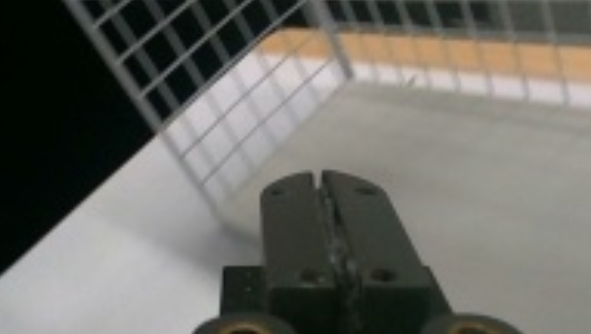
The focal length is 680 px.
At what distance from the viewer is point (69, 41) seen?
1210mm

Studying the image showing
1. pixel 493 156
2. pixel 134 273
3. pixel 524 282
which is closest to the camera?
pixel 524 282

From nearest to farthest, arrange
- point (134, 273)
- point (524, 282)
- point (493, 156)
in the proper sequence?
point (524, 282) < point (493, 156) < point (134, 273)

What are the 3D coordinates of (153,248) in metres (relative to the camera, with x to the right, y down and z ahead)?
(-0.105, 0.061, 0.490)

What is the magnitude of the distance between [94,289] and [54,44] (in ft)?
2.697

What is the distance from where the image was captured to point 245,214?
1.468 feet

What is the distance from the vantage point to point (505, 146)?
1.270 ft

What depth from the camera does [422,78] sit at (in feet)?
1.575

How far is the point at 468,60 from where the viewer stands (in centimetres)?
47.6

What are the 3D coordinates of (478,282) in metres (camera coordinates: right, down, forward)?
(0.087, 0.056, 0.324)

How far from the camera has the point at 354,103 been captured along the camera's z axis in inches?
19.48

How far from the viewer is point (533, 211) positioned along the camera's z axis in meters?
0.343

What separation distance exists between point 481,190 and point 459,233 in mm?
32

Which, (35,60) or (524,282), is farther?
(35,60)

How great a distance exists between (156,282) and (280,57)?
0.257 m

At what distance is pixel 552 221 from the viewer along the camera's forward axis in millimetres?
333

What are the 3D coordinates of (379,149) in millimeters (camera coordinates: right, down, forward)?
(53, -11, 438)

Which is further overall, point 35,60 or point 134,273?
point 35,60

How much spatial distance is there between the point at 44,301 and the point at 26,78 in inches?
30.42

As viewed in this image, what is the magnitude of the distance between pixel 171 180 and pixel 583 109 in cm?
31.5

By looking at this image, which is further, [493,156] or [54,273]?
[54,273]

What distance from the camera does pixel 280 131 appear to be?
51.5 centimetres

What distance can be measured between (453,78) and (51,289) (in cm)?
33.6
